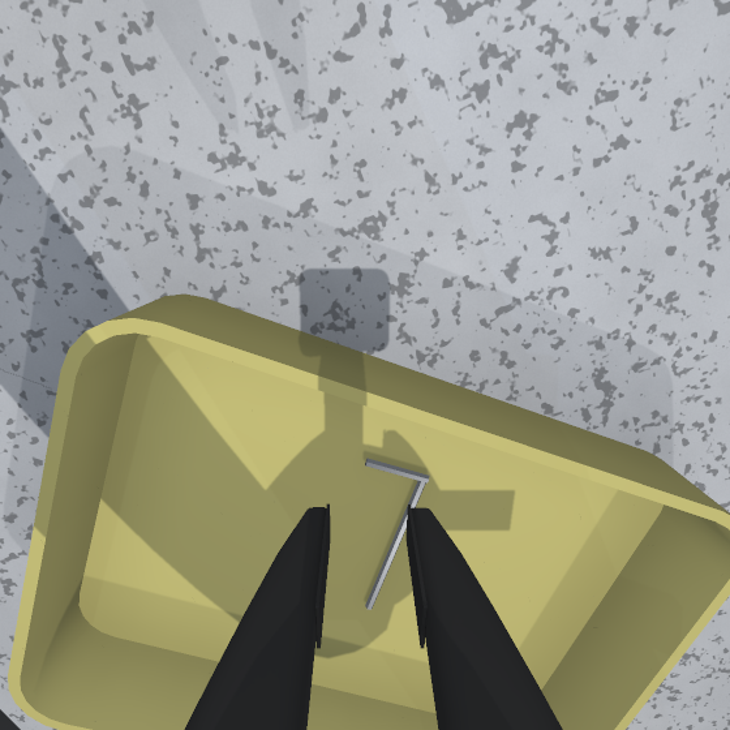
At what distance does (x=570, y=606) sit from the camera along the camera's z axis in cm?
24.3

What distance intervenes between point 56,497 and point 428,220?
0.176 metres

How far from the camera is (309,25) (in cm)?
15.9

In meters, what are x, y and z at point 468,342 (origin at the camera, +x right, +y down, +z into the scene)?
(0.046, -0.010, 0.198)

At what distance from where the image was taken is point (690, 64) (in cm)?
16.6

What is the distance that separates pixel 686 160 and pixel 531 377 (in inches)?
4.07

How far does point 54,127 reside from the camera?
16.7 centimetres

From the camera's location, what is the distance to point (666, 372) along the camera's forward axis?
8.06 inches

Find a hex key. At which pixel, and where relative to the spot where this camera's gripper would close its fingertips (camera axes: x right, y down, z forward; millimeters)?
(402,525), offset (17, 38, 103)

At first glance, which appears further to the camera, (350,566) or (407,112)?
(350,566)

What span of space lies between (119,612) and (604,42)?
1.100 feet

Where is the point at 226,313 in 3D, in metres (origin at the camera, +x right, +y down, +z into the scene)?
(-0.055, -0.020, 0.179)

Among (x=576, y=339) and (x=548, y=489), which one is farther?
(x=548, y=489)

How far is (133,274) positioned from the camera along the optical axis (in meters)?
0.185

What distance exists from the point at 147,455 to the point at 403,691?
0.649 feet

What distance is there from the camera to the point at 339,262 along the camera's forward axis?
18.5cm

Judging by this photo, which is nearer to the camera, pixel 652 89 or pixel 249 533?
pixel 652 89

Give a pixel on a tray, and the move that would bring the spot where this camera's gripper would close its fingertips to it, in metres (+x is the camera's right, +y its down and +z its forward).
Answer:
[256,450], offset (-0.051, -0.001, 0.092)

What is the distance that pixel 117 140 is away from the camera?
16.9 cm
